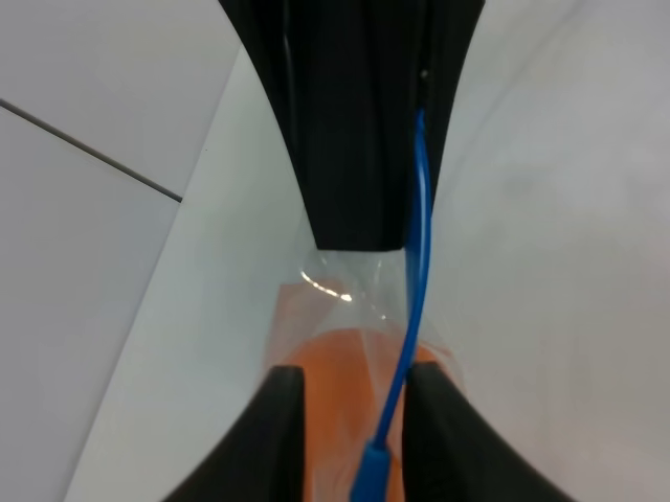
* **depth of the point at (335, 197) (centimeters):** 13.4
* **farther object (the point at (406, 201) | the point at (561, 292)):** point at (561, 292)
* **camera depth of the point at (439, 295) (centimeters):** 34.4
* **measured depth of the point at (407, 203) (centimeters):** 13.0
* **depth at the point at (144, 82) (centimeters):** 52.4
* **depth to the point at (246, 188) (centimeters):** 51.4
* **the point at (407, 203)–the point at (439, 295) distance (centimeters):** 22.1
